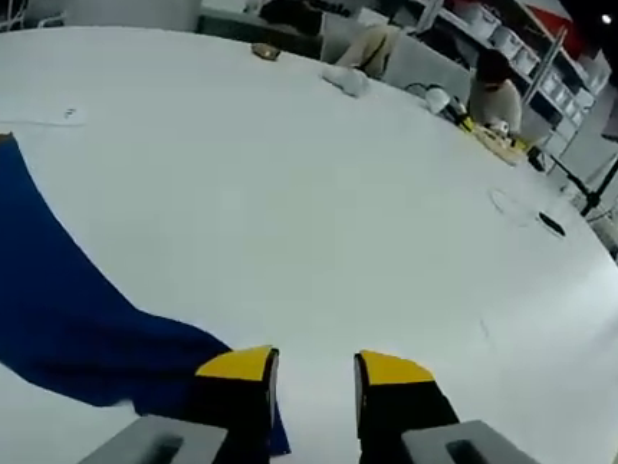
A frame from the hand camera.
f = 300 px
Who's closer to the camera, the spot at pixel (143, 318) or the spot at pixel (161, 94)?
the spot at pixel (143, 318)
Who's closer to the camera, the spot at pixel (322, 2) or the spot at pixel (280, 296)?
the spot at pixel (280, 296)
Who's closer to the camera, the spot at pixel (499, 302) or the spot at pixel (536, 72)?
the spot at pixel (499, 302)
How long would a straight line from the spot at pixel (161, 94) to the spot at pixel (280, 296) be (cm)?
37 cm
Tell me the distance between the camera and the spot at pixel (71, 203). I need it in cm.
21 cm
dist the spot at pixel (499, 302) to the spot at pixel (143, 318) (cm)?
38 cm
